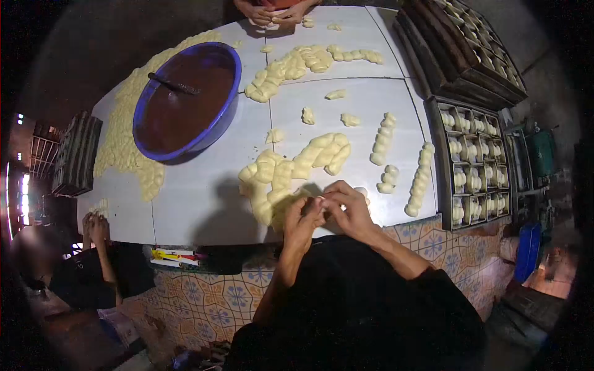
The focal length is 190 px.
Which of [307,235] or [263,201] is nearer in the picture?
[307,235]

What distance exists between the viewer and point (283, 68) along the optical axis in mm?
550

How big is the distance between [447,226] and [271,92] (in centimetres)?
71.5

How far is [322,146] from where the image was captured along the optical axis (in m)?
0.524

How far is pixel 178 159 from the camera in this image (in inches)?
23.15

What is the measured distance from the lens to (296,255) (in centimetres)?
34.7

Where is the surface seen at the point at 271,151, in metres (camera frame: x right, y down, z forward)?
(-0.073, -0.100, 0.538)

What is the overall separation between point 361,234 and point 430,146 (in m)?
0.423

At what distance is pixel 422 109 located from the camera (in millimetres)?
522

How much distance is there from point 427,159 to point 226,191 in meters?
0.634

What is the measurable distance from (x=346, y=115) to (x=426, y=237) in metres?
1.388

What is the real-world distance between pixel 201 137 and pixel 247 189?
196 mm

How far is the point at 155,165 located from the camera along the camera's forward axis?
1.852 feet

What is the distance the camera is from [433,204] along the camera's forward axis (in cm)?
49.3

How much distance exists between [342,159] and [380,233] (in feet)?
0.833

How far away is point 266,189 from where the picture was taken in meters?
0.529

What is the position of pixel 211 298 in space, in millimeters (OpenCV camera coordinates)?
(-780, 1022, 1392)

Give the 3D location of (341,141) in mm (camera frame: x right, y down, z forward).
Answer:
(125, -128, 517)

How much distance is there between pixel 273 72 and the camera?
1.814 feet
